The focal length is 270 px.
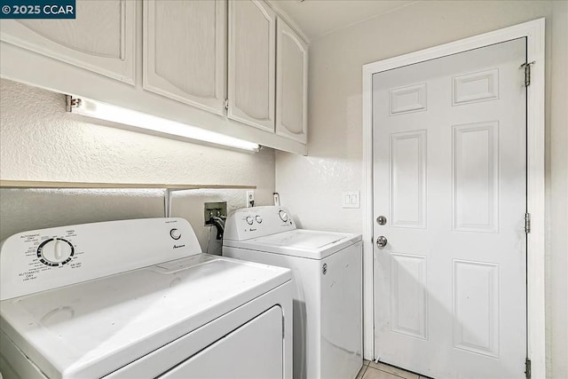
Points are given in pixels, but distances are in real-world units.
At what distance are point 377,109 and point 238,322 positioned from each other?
1720mm

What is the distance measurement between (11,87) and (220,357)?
121 cm

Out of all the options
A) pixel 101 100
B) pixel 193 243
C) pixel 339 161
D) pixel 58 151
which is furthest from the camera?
pixel 339 161

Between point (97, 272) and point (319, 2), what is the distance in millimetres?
2033

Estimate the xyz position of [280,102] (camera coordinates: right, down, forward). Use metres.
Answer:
(-0.02, -0.59, 1.85)

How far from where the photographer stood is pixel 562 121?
4.70 ft

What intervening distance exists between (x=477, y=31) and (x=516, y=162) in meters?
0.85

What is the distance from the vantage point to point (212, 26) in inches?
52.3

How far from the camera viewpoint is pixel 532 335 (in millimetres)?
1508

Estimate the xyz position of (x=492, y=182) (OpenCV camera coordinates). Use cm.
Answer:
(125, -4, 162)

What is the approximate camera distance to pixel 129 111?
3.49 feet

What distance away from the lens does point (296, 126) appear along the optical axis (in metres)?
2.06

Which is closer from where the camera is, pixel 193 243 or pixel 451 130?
pixel 193 243

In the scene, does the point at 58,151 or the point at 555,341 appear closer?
the point at 58,151

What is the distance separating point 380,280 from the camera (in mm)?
1970

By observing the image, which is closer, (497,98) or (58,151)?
(58,151)

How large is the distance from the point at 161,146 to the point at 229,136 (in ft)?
1.30

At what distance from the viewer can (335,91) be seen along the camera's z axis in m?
2.17

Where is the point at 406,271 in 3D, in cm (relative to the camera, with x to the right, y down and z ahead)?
(85, 57, 189)

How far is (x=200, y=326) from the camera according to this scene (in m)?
0.77

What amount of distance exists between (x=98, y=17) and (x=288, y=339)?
54.9 inches

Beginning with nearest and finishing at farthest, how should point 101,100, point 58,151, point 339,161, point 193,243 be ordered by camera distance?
point 101,100, point 58,151, point 193,243, point 339,161

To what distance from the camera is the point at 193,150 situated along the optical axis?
1693mm
